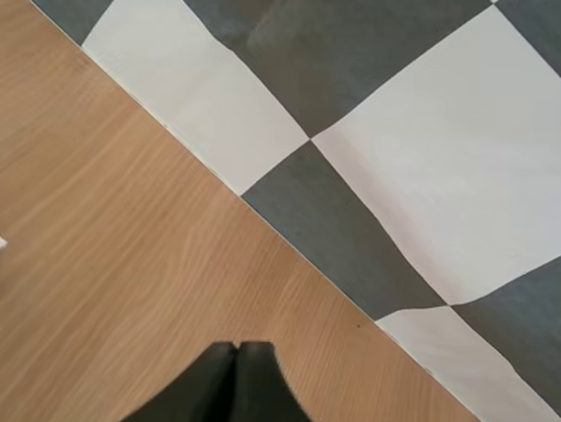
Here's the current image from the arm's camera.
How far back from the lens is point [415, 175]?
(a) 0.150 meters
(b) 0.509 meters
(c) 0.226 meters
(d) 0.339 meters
(d) 0.339 meters

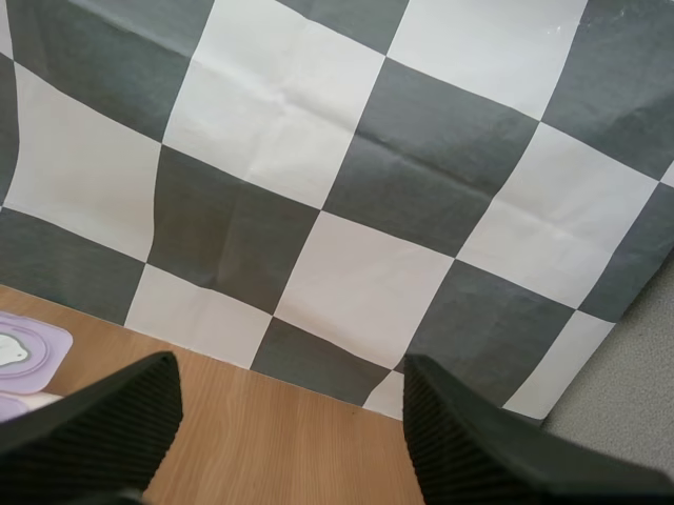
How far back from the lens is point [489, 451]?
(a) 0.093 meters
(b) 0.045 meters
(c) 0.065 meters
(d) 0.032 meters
(c) 0.065 meters

